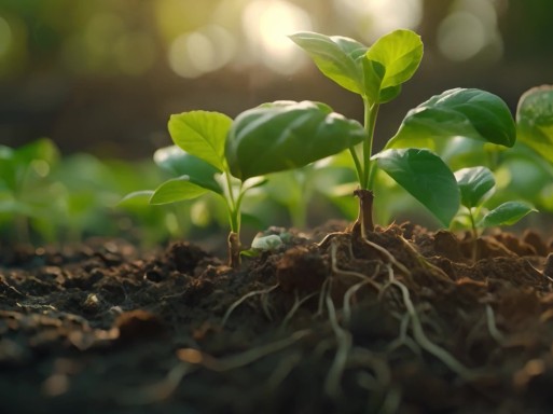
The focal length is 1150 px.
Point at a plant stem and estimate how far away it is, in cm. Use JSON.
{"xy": [367, 171], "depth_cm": 45.5}
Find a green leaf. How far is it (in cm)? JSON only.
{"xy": [287, 137], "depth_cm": 39.4}
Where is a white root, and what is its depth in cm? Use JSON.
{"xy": [339, 354], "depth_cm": 37.8}
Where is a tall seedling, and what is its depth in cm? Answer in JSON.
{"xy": [415, 127], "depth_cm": 44.7}
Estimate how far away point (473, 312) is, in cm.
41.6
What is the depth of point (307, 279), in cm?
42.4
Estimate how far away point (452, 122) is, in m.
0.43
